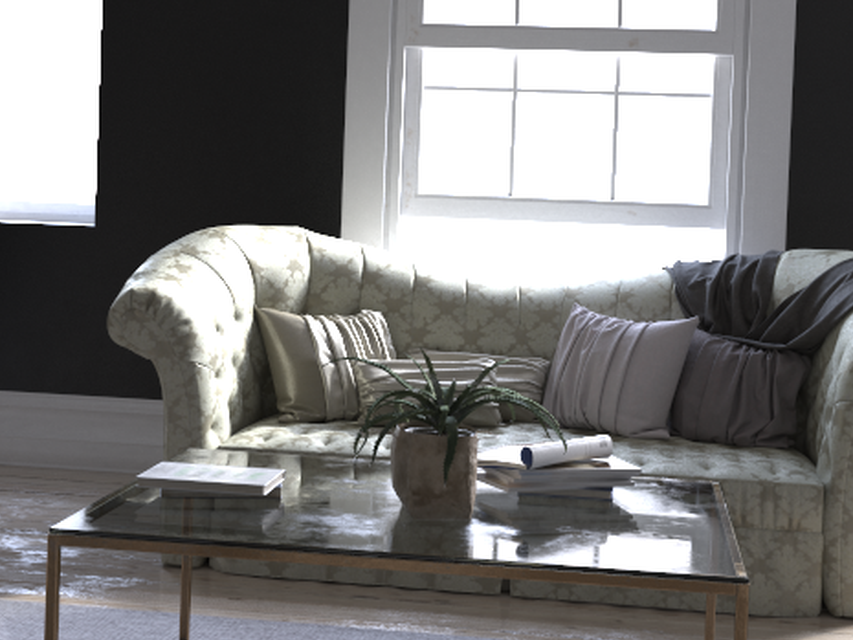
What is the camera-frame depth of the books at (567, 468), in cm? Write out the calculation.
Opposite edges: (499, 469), (641, 469)
Physical size across the view ≈ 35.4 cm
Size in pixels = 641 − 499 = 142 px
Focal length ≈ 1630 px
Depth = focal length × physical size / size in pixels = 1630 × 35.4 / 142 = 406.4 cm
